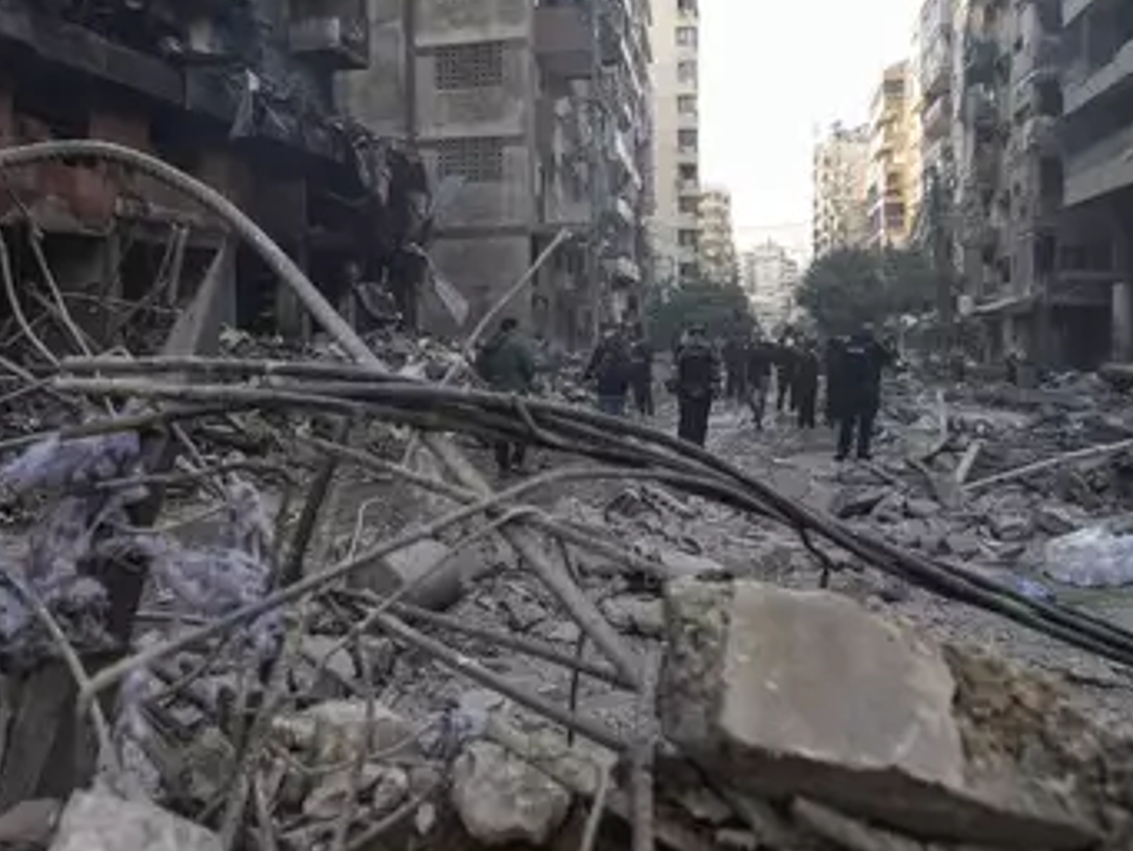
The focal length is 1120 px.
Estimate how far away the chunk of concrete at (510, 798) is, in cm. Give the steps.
Edges: (453, 763), (558, 827)
Actual size ≈ 21.2 cm
Size in pixels = sqrt((558 - 453)^2 + (827 - 763)^2) = 123 px
Distance = focal length * actual size / size in pixels = 1120 * 21.2 / 123 = 193.0 cm
